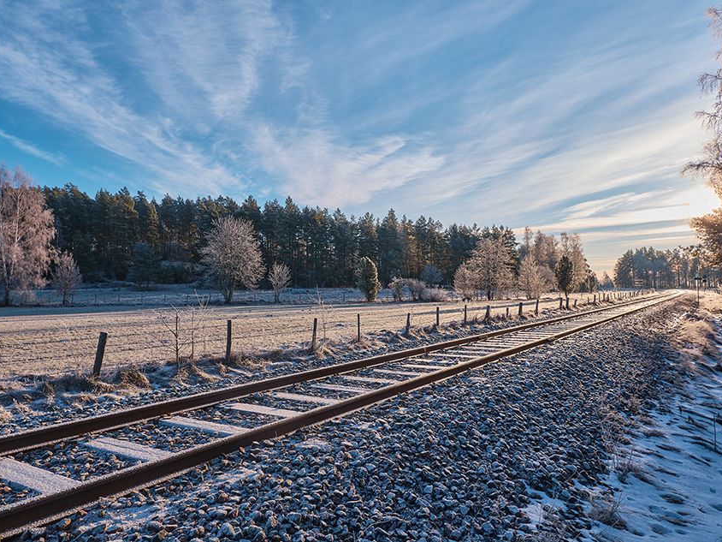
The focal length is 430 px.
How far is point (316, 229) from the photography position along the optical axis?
79.2 m

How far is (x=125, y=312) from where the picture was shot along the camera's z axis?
114 ft

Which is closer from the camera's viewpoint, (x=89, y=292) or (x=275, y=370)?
(x=275, y=370)

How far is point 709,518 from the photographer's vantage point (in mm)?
5277

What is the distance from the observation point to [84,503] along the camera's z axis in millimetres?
3754

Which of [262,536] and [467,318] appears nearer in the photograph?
[262,536]

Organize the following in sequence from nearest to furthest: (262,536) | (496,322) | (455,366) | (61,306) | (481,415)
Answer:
(262,536) < (481,415) < (455,366) < (496,322) < (61,306)

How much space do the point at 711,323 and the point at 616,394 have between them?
27.3 metres

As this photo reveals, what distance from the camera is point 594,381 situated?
33.5ft

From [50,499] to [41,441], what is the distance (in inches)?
91.7

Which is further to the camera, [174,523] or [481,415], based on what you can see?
[481,415]

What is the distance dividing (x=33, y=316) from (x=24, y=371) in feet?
77.5

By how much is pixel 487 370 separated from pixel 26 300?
44.7m

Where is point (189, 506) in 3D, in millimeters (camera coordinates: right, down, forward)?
(-1516, 2078, 3731)

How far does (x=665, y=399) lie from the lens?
10317 mm

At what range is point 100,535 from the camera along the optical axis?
3307 mm

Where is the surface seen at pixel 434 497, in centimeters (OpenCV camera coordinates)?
(74, 226, 437)

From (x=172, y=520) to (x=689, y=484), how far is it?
678 cm

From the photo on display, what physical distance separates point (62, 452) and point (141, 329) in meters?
17.5

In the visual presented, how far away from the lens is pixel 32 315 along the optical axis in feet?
97.2

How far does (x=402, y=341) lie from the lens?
55.6ft

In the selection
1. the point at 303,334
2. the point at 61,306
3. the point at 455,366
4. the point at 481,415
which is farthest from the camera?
the point at 61,306

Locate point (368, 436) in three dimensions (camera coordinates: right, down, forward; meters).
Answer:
(0.09, 2.15, 5.64)
